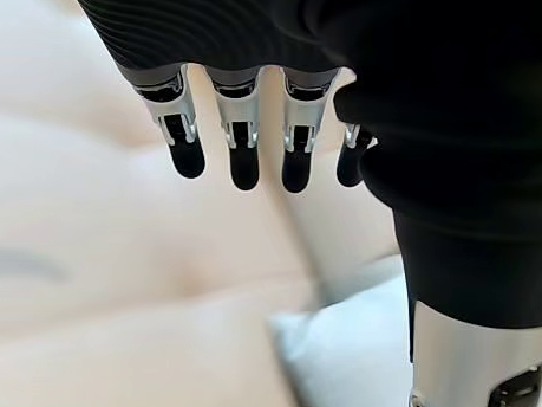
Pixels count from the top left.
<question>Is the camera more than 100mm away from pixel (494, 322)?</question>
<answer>nope</answer>
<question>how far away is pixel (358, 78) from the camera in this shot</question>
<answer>63mm</answer>
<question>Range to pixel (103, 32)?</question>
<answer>93mm</answer>
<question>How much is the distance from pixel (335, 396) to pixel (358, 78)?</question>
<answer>431mm</answer>
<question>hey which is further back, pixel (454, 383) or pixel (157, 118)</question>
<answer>pixel (157, 118)</answer>
